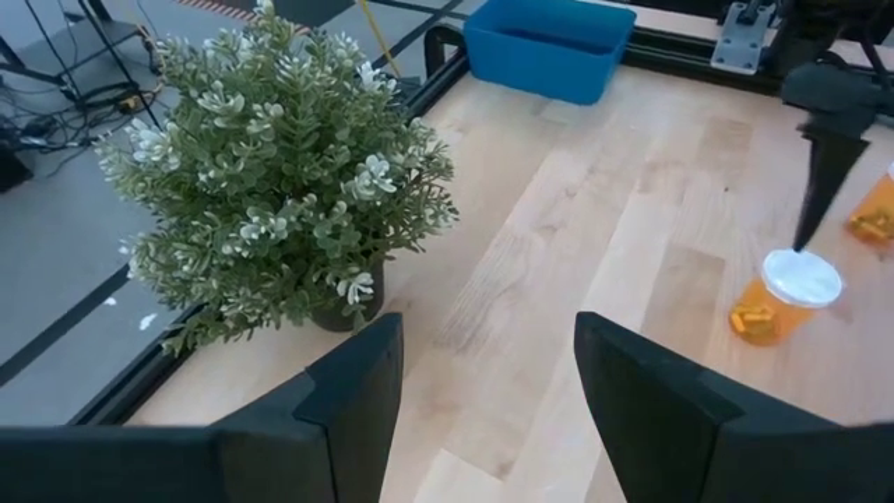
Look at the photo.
How far is the plant from the closed-fingertip point along each camera axis (x forward, y right, z down)? Report x, y, z in cm, measured from the fingertips.
(10.6, -8.8, -5.7)
